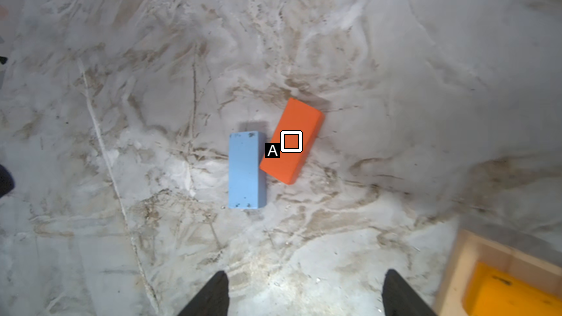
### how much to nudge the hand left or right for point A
0.009 m to the left

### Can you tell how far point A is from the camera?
0.173 m

